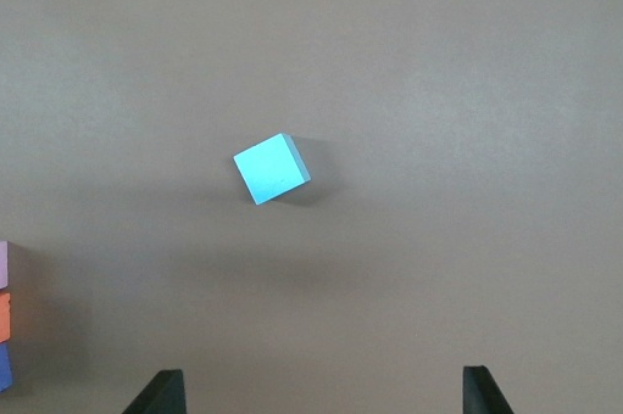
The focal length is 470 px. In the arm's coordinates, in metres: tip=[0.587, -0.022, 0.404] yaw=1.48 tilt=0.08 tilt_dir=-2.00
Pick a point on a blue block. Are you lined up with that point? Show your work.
Blue block: pixel (271, 166)
Where the gripper would land: (368, 220)
Offset right in the image ≈ -0.101 m
Offset up in the image ≈ 0.067 m
Image right, in the arm's axes = (cos(yaw), sin(yaw)) = (cos(1.48), sin(1.48)) = (0.091, 0.996)
Image up, in the arm's axes = (-sin(yaw), cos(yaw)) = (-0.996, 0.091)
Move = offset right × image right + offset up × image up = -0.101 × (0.091, 0.996) + 0.067 × (-0.996, 0.091) = (-0.076, -0.094) m
New position = tip + move = (0.587, -0.022) + (-0.076, -0.094) = (0.511, -0.116) m
Length of the move = √((-0.076)² + (-0.094)²) = 0.121 m
Lined up (within 0.02 m)? 0.121 ≥ 0.02, so no
